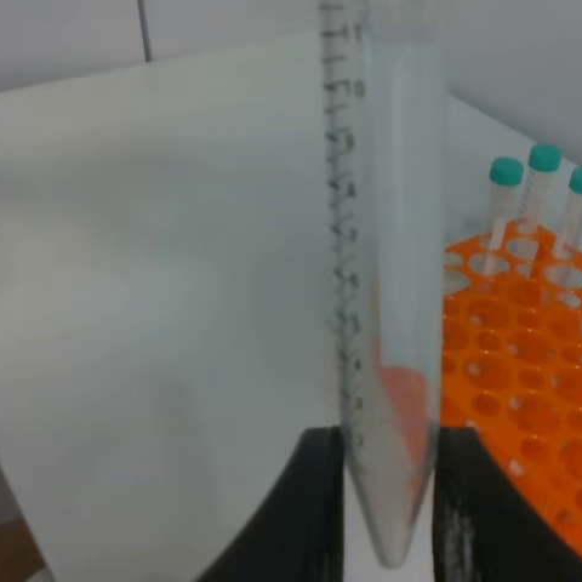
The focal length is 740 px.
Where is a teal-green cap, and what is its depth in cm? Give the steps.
Position in the image: (506, 172)
Edges: (490, 172), (523, 172)
Apparent size = 523 − 490 = 33 px
Physical size ≈ 2.0 cm
Distance = focal length × physical size ÷ apparent size = 740 × 2.0 ÷ 33 = 44.8 cm
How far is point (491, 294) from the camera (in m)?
0.47
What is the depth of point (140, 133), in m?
0.69
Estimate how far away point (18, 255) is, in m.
0.54
